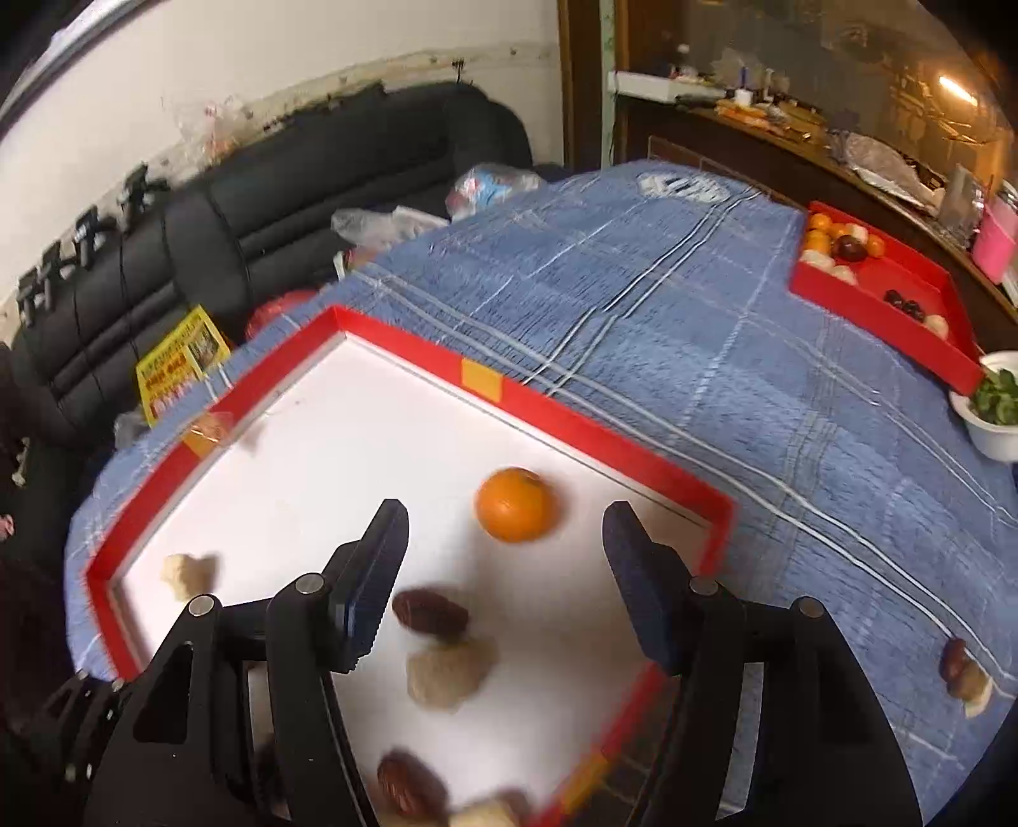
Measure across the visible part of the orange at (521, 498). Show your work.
True size ≈ 3.1 cm
Edge pixels: (504, 542), (532, 472)
Size in pixels = √((532 − 504)² + (542 − 472)²) = 75 px
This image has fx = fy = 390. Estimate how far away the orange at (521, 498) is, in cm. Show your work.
Distance from the camera = focal length × true size / size in pixels = 390 × 3.1 / 75 = 16.1 cm
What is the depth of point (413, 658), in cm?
12.0
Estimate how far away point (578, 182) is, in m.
0.404
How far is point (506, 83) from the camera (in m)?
0.992
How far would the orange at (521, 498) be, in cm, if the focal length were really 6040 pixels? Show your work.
Distance from the camera = focal length × true size / size in pixels = 6040 × 3.1 / 75 = 249.7 cm
